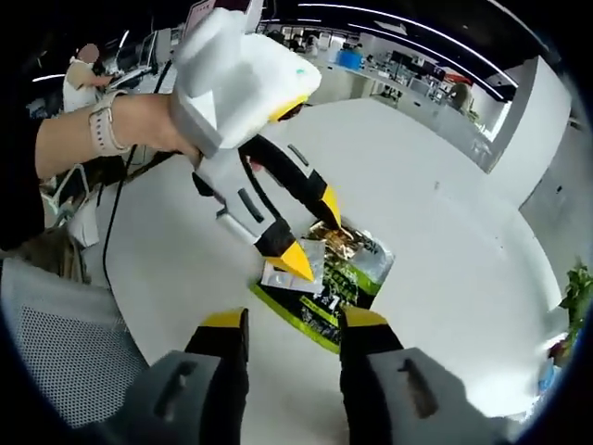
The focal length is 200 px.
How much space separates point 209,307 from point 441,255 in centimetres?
33.1

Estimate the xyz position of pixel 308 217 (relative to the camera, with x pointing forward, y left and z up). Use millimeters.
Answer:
(259, -18, 6)

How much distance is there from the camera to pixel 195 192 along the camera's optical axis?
10.42 inches

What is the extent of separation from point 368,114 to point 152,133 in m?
0.69

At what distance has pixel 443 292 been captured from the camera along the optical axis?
0.21 metres

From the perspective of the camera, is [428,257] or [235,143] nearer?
[235,143]

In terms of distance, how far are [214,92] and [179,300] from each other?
0.640 feet

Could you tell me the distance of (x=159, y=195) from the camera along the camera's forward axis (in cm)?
25.4

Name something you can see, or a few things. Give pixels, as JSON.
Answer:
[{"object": "sachet", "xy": [281, 274]}, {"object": "watch", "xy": [102, 131]}, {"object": "grey mesh chair", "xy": [65, 343]}]

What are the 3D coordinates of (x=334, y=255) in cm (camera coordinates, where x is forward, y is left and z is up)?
(22.3, -4.6, -3.9)

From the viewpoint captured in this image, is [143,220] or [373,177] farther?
[373,177]

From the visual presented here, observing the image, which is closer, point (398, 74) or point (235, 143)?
point (235, 143)

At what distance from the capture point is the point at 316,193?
17.8 cm

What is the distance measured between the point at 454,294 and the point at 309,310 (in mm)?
225

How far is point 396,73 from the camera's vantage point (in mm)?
2967

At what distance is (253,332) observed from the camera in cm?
16.4

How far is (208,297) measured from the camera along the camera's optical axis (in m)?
0.18

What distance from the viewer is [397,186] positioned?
33.5cm
